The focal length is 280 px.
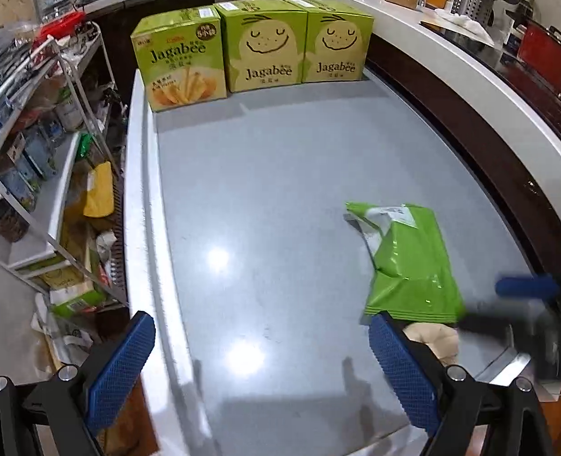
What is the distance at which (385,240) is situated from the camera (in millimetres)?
200

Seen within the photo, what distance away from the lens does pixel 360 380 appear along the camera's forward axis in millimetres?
164

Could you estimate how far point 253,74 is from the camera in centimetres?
32.6

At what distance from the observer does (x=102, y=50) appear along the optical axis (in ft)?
2.75

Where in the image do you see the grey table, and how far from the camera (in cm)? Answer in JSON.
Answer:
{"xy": [263, 200], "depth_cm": 24.4}

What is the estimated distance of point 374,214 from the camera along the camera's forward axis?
0.21 m

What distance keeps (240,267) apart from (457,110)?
30.6 centimetres

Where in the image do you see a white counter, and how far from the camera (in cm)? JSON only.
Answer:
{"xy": [456, 62], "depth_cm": 22.6}

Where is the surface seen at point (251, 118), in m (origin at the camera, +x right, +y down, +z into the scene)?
(-0.033, -0.130, 0.310)

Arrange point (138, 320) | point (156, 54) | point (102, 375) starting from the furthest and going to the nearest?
1. point (156, 54)
2. point (138, 320)
3. point (102, 375)

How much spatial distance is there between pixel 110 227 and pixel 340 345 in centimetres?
83.0

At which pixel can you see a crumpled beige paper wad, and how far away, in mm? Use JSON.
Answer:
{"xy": [435, 338], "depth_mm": 157}

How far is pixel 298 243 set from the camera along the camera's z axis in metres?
0.22

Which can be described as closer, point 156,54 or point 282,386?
point 282,386

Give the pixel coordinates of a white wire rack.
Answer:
(23, 164)

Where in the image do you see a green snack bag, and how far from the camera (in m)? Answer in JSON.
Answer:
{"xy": [409, 263], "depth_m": 0.182}

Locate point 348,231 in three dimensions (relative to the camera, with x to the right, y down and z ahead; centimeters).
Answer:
(5.8, 0.3, 23.0)

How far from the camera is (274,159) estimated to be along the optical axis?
0.27m

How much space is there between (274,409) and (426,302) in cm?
12.5

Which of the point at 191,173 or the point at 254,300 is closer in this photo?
the point at 254,300

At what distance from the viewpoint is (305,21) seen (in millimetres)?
280

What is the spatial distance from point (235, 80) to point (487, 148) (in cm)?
31.9
